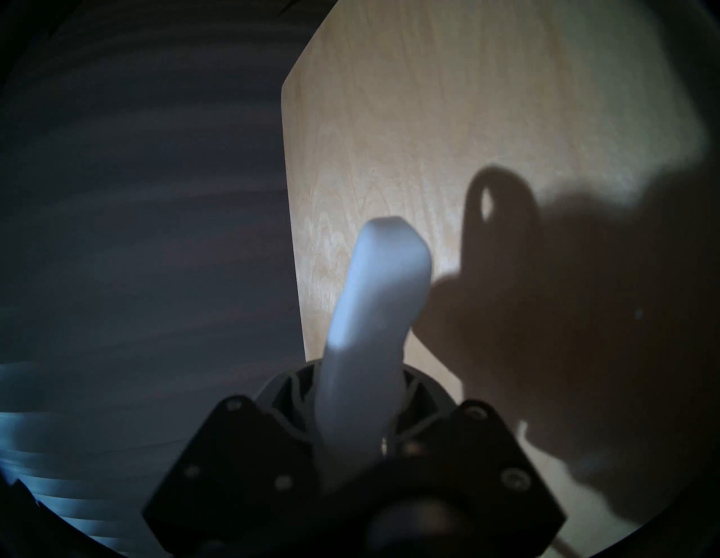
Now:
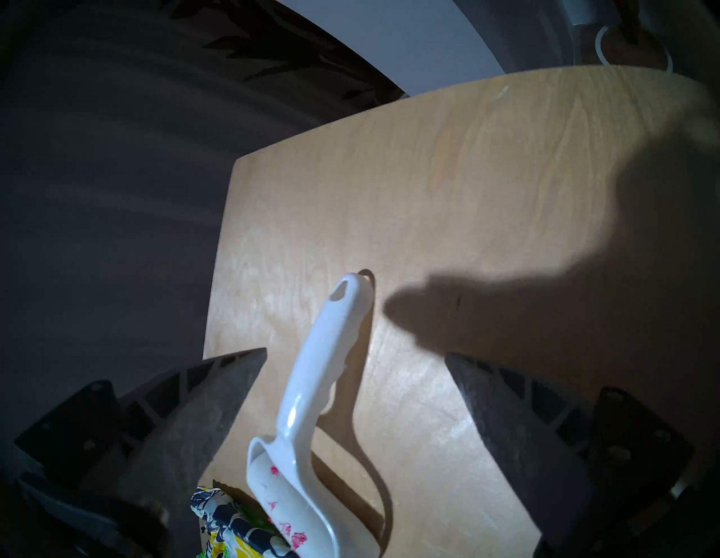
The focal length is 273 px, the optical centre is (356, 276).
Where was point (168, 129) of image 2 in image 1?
[215, 97]
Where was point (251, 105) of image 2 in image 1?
[295, 42]
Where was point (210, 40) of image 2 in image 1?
out of view
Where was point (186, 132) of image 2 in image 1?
[235, 95]
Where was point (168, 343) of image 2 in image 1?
[276, 316]
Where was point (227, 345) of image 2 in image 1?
[325, 339]
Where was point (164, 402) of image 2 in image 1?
on the gripper
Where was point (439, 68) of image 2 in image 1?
out of view
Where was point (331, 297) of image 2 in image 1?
moved
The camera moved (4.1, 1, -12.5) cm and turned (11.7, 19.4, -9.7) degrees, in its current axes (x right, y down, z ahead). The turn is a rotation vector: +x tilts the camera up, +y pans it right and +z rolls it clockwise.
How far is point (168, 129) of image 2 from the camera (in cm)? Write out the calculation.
Same point in image 1: (215, 97)
Lens distortion: too large to triangulate
Estimated depth ≈ 77.4 cm
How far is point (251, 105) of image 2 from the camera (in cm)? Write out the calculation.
Same point in image 1: (295, 42)
Lens distortion: too large to triangulate
Estimated depth ≈ 91.0 cm
